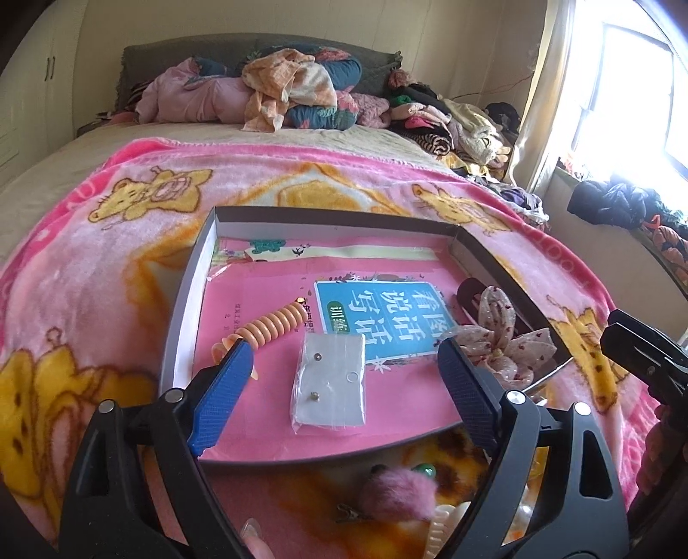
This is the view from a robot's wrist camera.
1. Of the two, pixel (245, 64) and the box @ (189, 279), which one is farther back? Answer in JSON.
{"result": "pixel (245, 64)"}
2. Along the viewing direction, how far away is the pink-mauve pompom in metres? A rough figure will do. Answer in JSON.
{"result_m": 0.09}
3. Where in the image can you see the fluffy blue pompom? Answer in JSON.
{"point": null}
